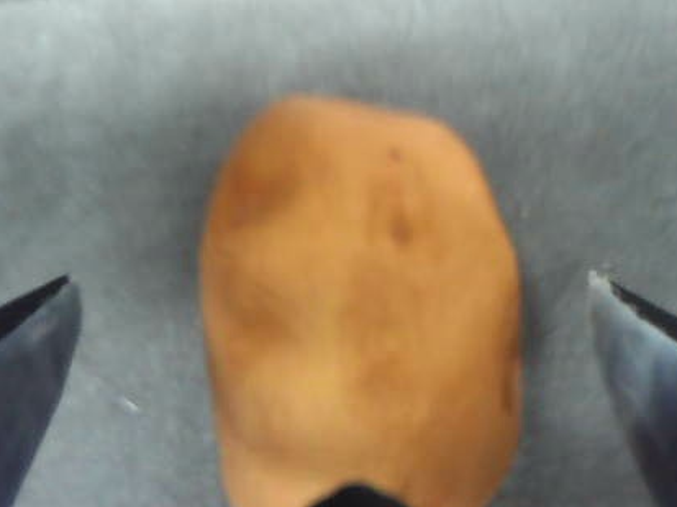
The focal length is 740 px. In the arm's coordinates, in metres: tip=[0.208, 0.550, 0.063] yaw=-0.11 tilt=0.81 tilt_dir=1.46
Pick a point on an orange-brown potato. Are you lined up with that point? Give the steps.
Orange-brown potato: pixel (351, 237)
Where the gripper would land if lowered vertically: (346, 294)
Offset right in the image: about 0.001 m
Offset up in the image: about 0.004 m
Image right, in the arm's axes = (cos(yaw), sin(yaw)) = (cos(-0.11), sin(-0.11)) = (0.994, -0.110)
Image up, in the arm's axes = (-sin(yaw), cos(yaw)) = (0.110, 0.994)
Move = offset right * image right + offset up * image up = 0.001 * (0.994, -0.110) + 0.004 * (0.110, 0.994) = (0.001, 0.004) m
Target = tip + move = (0.208, 0.550) + (0.001, 0.004) = (0.209, 0.554) m
Distance to move = sqrt(0.001^2 + 0.004^2) = 0.004 m
Lined up (within 0.02 m)? 0.004 < 0.02, so yes
